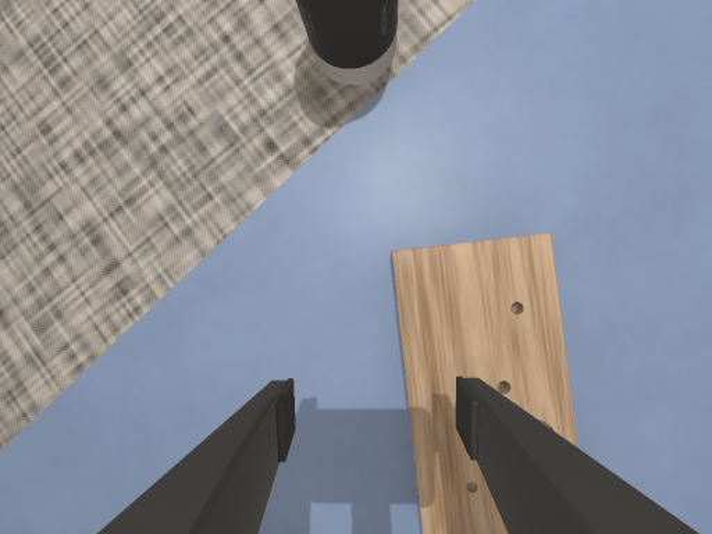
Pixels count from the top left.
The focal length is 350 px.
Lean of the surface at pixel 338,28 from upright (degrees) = 0
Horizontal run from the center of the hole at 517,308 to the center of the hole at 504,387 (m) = 0.038
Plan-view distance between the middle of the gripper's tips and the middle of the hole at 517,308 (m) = 0.070
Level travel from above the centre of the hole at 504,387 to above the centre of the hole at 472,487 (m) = 0.050
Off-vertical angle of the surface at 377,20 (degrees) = 0
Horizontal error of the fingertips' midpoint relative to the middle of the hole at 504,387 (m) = 0.060
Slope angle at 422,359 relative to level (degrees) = 0
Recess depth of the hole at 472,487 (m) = 0.004
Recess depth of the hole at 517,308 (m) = 0.008
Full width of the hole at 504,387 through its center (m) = 0.006
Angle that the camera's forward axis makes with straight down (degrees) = 5
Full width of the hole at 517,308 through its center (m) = 0.006
